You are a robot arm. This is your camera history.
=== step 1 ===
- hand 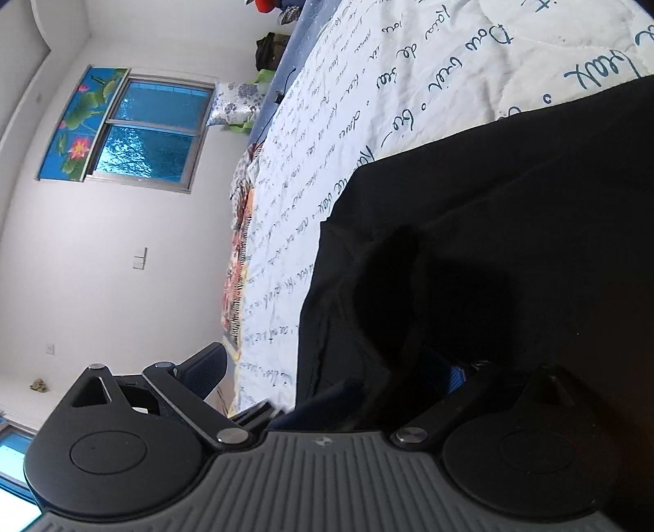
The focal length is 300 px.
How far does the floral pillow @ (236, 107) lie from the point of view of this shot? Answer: Approximately 2.12 m.
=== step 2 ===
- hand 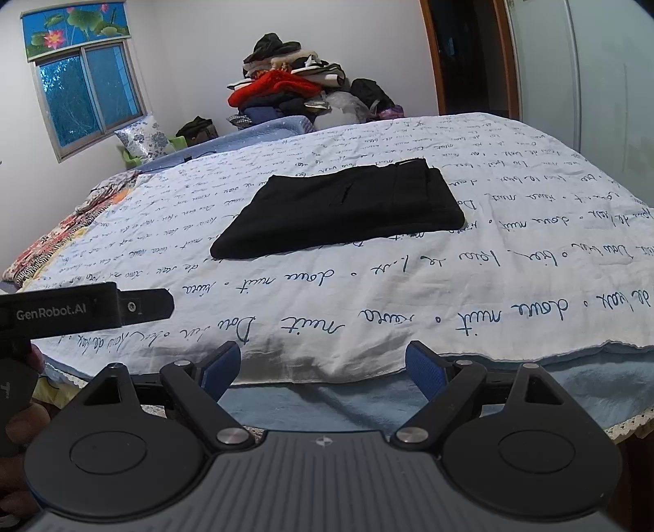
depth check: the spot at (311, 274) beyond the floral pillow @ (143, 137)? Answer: No.
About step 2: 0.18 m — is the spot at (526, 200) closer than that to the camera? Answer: No.
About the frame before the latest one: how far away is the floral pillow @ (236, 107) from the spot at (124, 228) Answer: Approximately 1.31 m.
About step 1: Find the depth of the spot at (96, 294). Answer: Approximately 1.84 m.
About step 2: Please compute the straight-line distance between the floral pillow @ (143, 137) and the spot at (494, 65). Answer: Approximately 3.74 m.
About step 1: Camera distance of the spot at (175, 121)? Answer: Approximately 2.22 m.
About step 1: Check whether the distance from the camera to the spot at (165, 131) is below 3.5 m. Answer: Yes.
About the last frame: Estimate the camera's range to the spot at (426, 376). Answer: Approximately 0.10 m.
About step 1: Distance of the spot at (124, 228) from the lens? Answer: Approximately 1.98 m.
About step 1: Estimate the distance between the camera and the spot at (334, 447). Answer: Approximately 0.05 m.
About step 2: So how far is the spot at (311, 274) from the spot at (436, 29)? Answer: Approximately 3.23 m.
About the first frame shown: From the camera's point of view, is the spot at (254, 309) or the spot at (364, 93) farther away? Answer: The spot at (254, 309).
